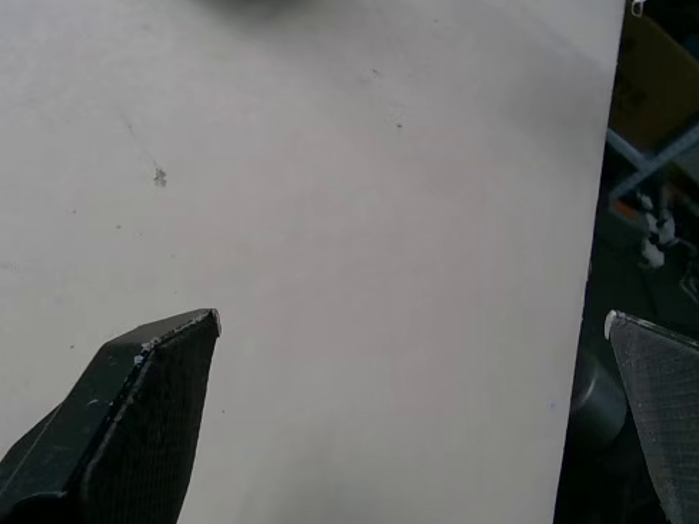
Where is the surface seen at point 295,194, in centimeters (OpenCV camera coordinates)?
(-1.7, -2.1, 17.5)

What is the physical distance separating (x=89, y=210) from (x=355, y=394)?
0.081 metres

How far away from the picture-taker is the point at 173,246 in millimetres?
145

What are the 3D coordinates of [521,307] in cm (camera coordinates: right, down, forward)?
(6.3, 1.7, 20.4)

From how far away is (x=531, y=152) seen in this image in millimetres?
268

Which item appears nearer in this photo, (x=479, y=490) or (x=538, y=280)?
(x=479, y=490)

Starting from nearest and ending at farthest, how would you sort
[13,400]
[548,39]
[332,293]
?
[13,400], [332,293], [548,39]

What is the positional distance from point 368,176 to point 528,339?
0.080 metres

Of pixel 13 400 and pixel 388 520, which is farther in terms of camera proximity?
pixel 388 520

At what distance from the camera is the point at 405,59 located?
250 millimetres

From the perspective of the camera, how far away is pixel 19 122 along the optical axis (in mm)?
141

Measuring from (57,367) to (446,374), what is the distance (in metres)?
0.105

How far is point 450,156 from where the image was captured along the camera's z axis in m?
0.230

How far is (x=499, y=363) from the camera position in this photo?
18.4 cm

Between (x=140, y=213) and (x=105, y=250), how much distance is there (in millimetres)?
15

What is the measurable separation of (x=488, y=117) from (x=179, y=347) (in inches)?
8.53

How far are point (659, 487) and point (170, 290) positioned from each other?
110mm

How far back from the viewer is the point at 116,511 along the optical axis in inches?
2.46

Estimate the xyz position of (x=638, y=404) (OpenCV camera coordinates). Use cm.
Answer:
(4.7, 2.3, 9.0)

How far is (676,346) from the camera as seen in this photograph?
0.079m

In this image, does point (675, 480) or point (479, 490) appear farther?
point (479, 490)

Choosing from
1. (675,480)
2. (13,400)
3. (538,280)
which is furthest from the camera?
(538,280)

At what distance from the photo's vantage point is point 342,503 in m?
0.131
